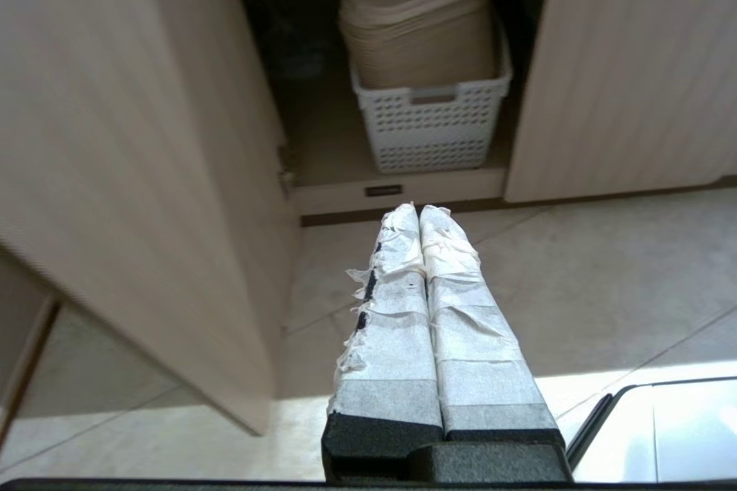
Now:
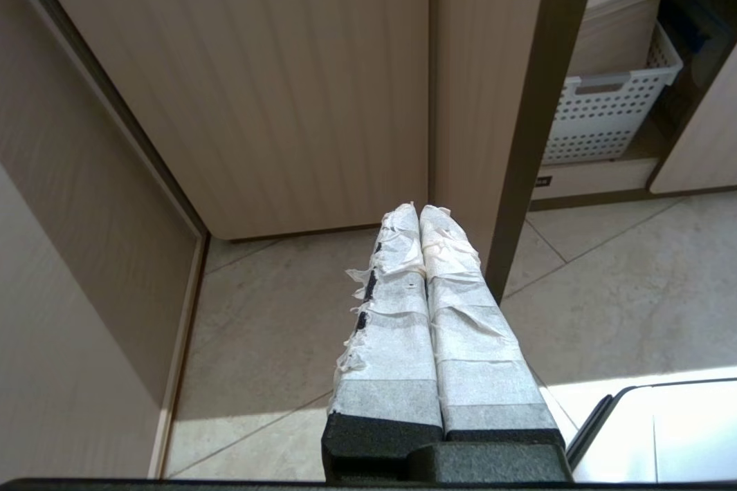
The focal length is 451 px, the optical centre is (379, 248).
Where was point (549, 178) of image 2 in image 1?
[399, 187]
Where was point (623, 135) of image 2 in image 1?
[477, 145]
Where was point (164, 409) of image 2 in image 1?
[0, 407]
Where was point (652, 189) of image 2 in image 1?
[507, 198]
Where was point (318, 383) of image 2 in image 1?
[158, 384]
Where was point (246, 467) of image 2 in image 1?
[71, 465]
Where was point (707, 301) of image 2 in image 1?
[546, 311]
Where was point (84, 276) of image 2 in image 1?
out of view
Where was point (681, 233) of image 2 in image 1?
[537, 242]
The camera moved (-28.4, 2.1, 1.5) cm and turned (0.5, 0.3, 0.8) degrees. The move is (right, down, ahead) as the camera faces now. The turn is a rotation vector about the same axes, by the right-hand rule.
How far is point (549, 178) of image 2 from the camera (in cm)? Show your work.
Same point in image 1: (399, 187)
Lens distortion: small
Without the rotation = (399, 187) rotated by (-0.5, -0.3, -0.8) degrees = (396, 191)
Parallax in x = 396 − 549 = -153 px
Pixels from centre = 396 − 379 = 17 px
Depth = (focal length × move right − pixels from centre × move ahead) ÷ parallax = (451 × (-28.4) − 17 × 1.5) ÷ (-153) = (-12808.4 − 25.5) ÷ (-153) = -12833.9 ÷ (-153) = 83.9 cm
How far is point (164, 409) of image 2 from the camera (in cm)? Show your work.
Same point in image 1: (0, 407)
Lens distortion: small
Without the rotation = (0, 407) rotated by (-0.5, -0.3, -0.8) degrees = (-3, 417)
Parallax in x = -3 − 164 = -167 px
Pixels from centre = -3 − 379 = -382 px
Depth = (focal length × move right − pixels from centre × move ahead) ÷ parallax = (451 × (-28.4) − (-382) × 1.5) ÷ (-167) = (-12808.4 − (-573)) ÷ (-167) = -12235.4 ÷ (-167) = 73.3 cm
